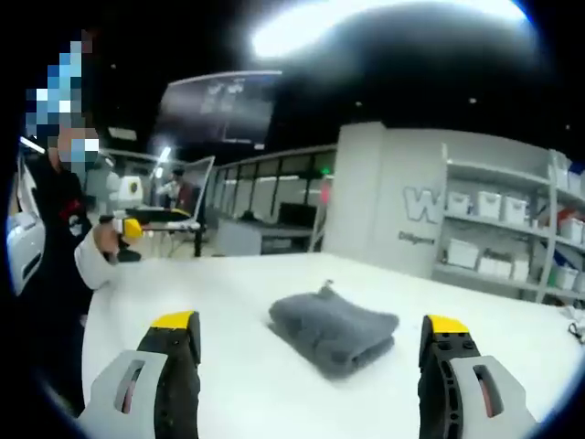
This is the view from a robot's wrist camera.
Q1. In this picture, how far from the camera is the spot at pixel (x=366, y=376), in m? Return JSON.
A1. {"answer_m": 0.22}

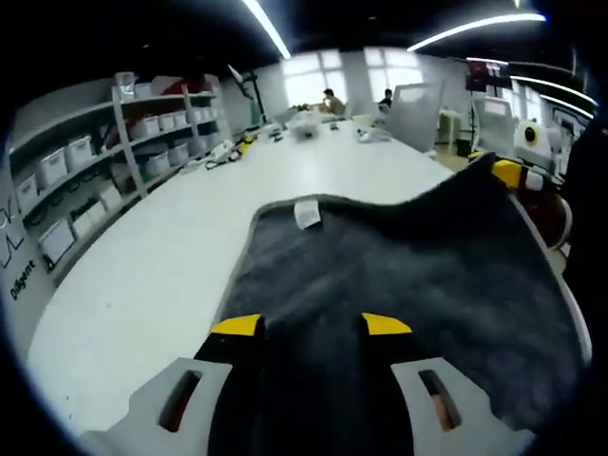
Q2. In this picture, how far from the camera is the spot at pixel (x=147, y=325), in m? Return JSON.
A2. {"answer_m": 0.15}

